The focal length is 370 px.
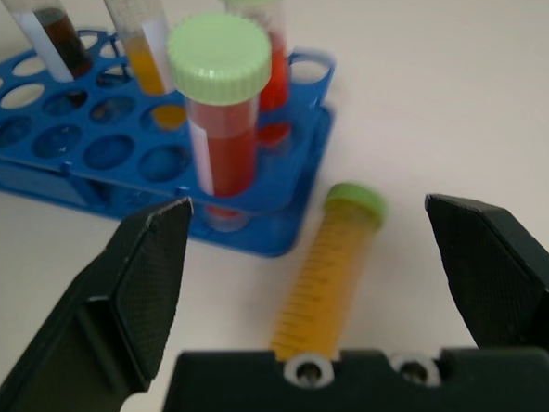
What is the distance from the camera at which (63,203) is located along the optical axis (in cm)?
23.5

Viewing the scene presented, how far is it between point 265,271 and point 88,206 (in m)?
0.118

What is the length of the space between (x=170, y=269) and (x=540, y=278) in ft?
0.243

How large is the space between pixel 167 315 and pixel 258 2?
0.452 ft

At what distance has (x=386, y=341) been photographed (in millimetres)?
175

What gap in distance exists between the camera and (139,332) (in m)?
0.069

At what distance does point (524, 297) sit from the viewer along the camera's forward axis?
6.4 cm

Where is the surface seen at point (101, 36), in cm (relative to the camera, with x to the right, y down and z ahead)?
(-12.9, -12.7, 27.2)

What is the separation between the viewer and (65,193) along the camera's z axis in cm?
22.3

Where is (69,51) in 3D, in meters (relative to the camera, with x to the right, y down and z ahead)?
(-0.131, -0.099, 0.232)

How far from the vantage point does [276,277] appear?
201mm

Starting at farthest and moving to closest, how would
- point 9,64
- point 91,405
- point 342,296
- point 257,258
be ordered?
point 9,64
point 257,258
point 342,296
point 91,405

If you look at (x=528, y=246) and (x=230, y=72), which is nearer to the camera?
(x=528, y=246)

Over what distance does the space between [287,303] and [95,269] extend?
12.5cm

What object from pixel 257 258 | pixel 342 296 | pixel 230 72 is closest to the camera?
pixel 230 72

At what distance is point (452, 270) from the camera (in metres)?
0.092

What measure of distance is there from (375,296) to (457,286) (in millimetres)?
103

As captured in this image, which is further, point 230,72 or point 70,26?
point 70,26

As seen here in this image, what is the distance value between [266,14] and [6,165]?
172 mm

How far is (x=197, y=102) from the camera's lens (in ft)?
0.413

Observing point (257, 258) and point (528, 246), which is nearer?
point (528, 246)

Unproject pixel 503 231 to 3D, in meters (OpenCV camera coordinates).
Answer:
(0.047, 0.005, 0.073)

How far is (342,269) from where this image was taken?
0.176 m
